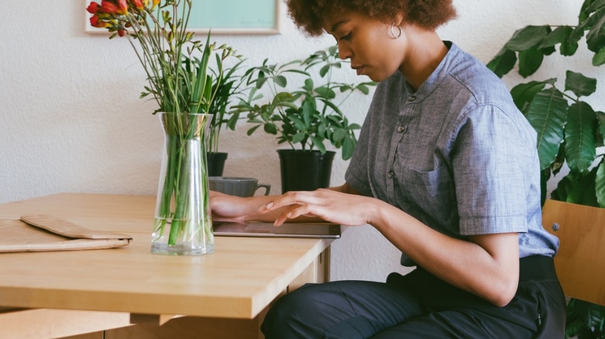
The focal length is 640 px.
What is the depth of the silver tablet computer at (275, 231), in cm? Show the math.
Endpoints: (212, 228), (341, 231)
Physical span ≈ 25.5 cm
Apparent span = √((341 - 212)² + (231 - 228)²) = 129 px
Distance from the camera = focal length × physical span / apparent span = 640 × 25.5 / 129 = 126.5 cm
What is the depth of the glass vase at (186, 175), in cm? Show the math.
Endpoints: (182, 113), (181, 255)
Physical span ≈ 21.4 cm
Apparent span = √((182 - 181)² + (255 - 113)²) = 142 px
Distance from the camera = focal length × physical span / apparent span = 640 × 21.4 / 142 = 96.5 cm
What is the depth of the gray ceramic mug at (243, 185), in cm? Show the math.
Endpoints: (208, 185), (270, 189)
Physical span ≈ 16.2 cm
Apparent span = √((270 - 208)² + (189 - 185)²) = 62 px
Distance from the camera = focal length × physical span / apparent span = 640 × 16.2 / 62 = 167.2 cm
